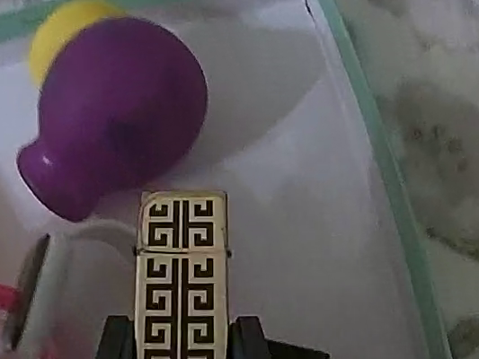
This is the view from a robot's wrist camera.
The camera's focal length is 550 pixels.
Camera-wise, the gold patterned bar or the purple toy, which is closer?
gold patterned bar
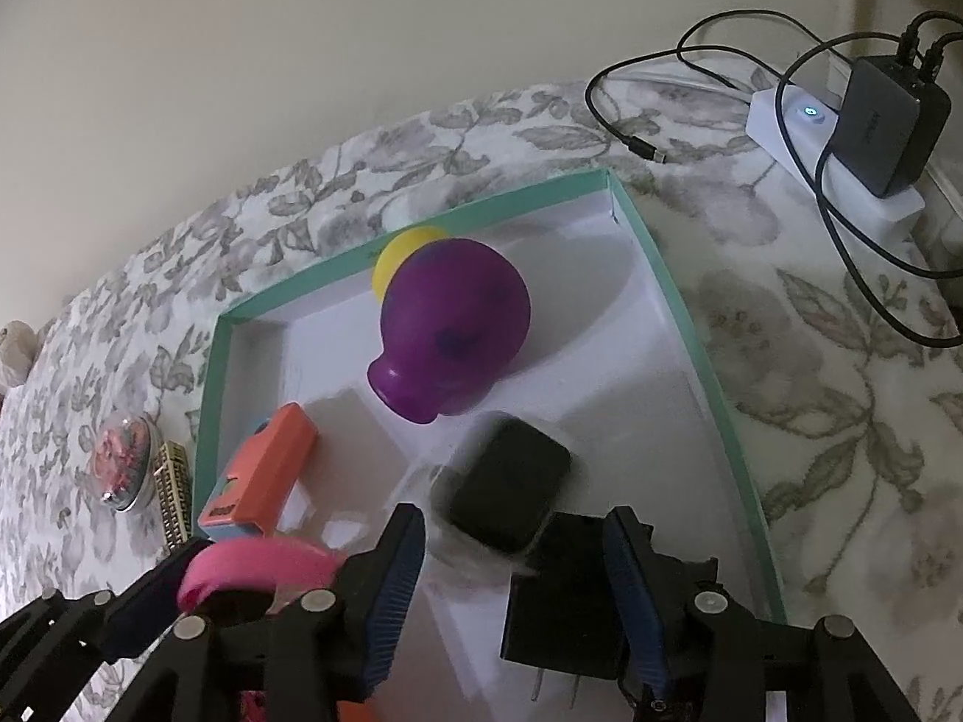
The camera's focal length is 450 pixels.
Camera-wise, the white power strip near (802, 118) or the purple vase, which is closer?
purple vase
